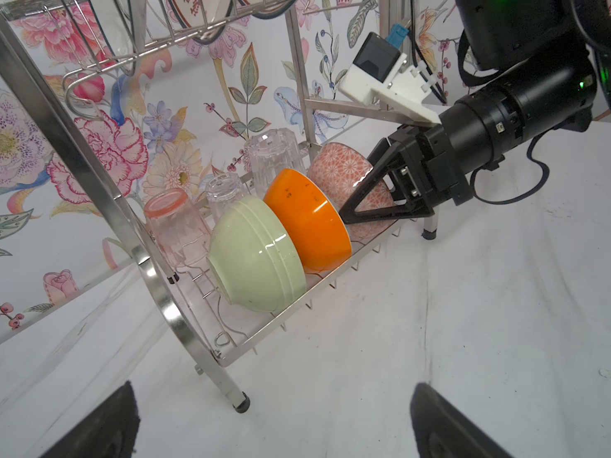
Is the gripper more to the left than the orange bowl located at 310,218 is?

Yes.

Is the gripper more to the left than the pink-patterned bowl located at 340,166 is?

Yes.

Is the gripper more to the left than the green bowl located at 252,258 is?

No.

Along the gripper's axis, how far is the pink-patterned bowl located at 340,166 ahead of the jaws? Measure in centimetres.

Roughly 22.3 centimetres.

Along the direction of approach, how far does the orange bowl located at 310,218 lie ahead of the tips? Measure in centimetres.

Roughly 17.9 centimetres.

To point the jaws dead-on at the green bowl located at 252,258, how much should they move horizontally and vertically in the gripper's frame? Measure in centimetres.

Left: 1.7 centimetres and down: 3.1 centimetres.

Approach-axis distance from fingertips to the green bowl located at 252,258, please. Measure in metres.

Roughly 0.148 metres.

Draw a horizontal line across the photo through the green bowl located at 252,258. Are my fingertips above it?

No.

